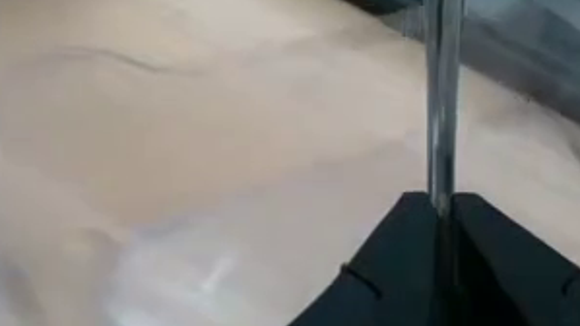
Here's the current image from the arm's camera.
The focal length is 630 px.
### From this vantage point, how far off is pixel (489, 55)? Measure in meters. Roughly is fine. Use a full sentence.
Seen from the camera, pixel (489, 55) lies at a depth of 0.31 meters.

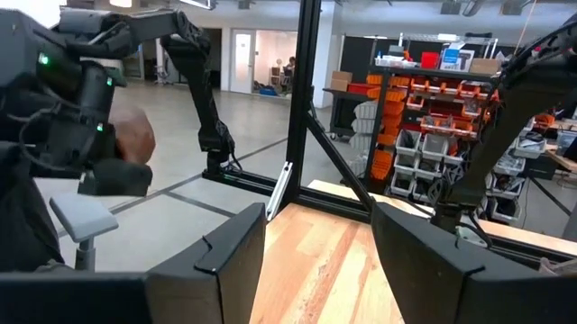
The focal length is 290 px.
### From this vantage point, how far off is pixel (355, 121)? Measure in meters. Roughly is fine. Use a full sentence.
Seen from the camera, pixel (355, 121) lies at a depth of 2.77 meters.

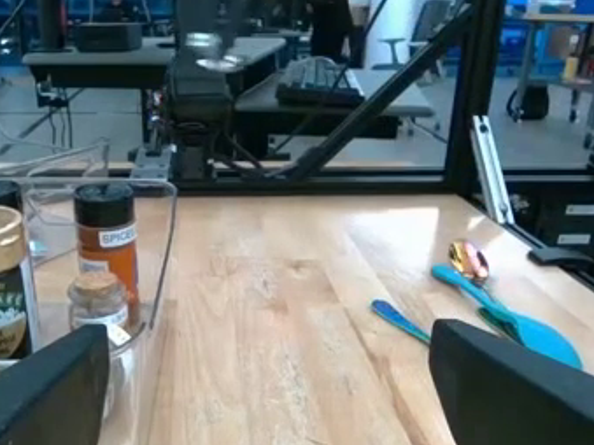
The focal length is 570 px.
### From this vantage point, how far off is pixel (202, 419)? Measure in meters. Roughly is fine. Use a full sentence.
Seen from the camera, pixel (202, 419) lies at a depth of 0.34 meters.

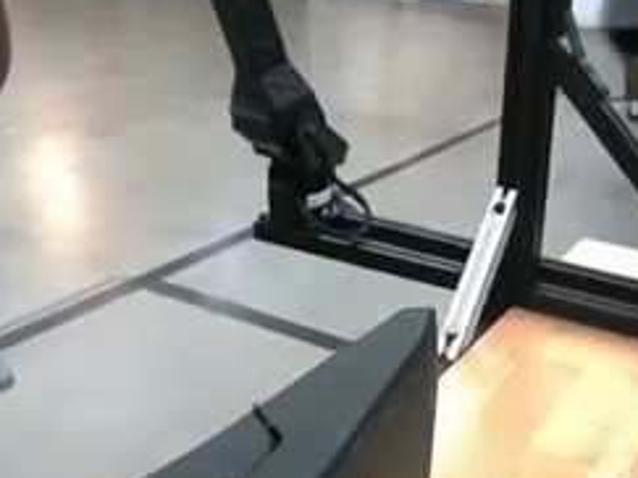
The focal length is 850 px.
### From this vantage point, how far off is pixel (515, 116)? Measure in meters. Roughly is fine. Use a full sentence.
Seen from the camera, pixel (515, 116) lies at a depth of 0.68 meters.

